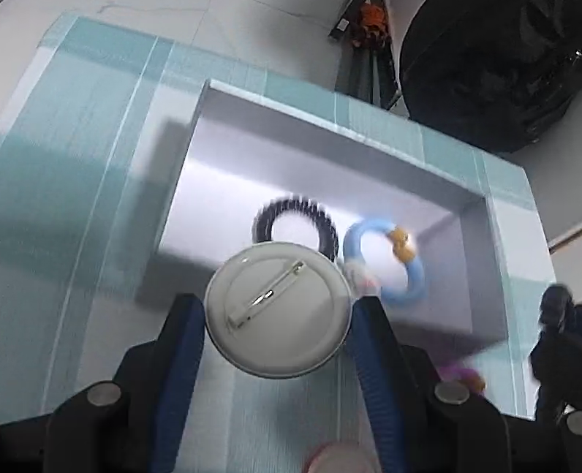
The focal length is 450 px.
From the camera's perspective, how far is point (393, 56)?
107.5 centimetres

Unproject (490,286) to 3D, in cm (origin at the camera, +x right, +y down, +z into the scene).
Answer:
(11.2, 2.9, 23.5)

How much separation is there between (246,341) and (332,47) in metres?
1.124

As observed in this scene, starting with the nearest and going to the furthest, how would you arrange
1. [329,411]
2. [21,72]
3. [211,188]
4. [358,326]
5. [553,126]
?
1. [358,326]
2. [329,411]
3. [211,188]
4. [553,126]
5. [21,72]

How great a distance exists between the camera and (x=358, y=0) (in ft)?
3.207

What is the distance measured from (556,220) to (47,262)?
554mm

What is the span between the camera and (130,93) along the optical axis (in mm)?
258

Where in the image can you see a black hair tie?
(295,218)

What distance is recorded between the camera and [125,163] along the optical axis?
0.236m

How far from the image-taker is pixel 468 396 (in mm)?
78

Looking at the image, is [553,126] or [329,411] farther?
[553,126]

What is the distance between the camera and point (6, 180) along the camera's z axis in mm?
198

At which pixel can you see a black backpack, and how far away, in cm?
[532, 24], 41.3 cm

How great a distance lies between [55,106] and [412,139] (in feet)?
0.890

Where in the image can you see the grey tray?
(203, 141)

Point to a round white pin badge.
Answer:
(278, 311)

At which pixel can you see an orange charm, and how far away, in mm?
(401,244), 287 mm

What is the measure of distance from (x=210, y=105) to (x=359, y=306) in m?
0.143

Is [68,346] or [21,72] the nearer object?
[68,346]

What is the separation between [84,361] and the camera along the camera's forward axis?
18.2 centimetres

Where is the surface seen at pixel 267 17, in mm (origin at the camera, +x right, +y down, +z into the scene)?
(-58, -557, 1055)

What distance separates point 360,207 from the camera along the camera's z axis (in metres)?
0.278
